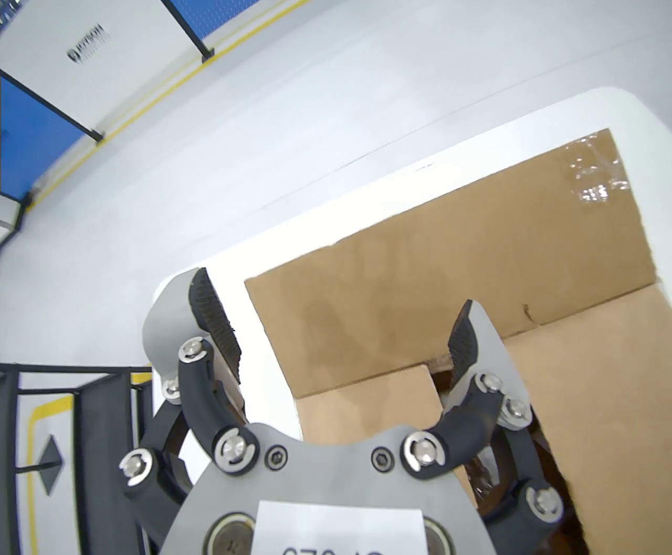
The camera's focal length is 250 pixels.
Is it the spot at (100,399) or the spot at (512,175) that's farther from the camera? spot at (100,399)
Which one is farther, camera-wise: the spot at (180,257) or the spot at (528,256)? spot at (180,257)
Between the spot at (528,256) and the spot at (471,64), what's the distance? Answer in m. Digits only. 1.563
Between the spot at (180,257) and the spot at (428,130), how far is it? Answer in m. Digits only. 1.495
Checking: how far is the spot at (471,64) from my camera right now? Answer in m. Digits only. 1.174
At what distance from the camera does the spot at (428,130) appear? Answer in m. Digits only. 1.155
